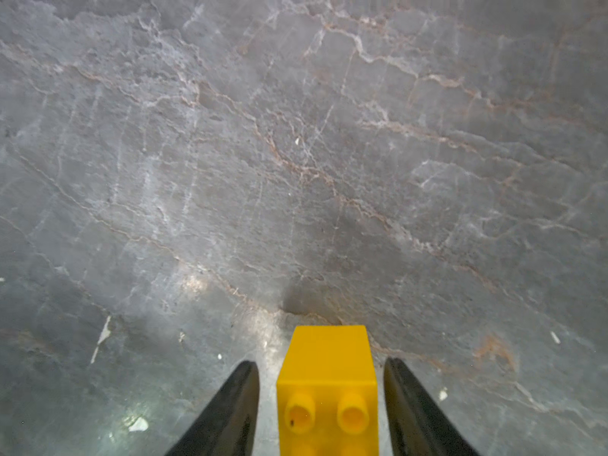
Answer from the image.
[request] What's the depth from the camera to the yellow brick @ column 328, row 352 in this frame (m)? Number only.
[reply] 0.094
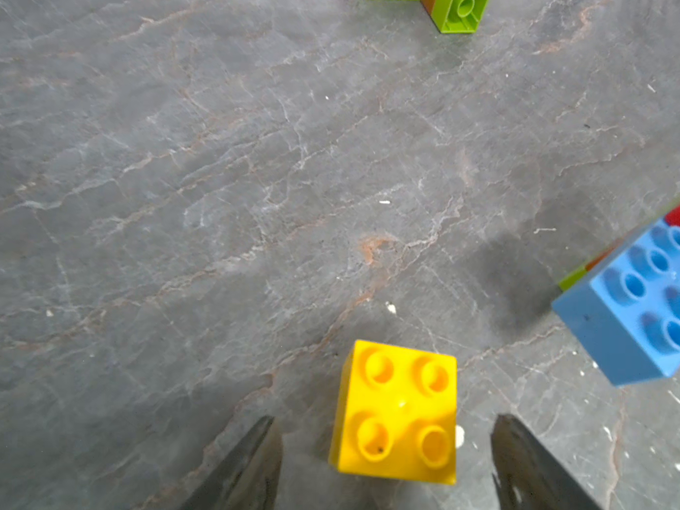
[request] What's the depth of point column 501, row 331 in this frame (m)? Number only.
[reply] 0.144
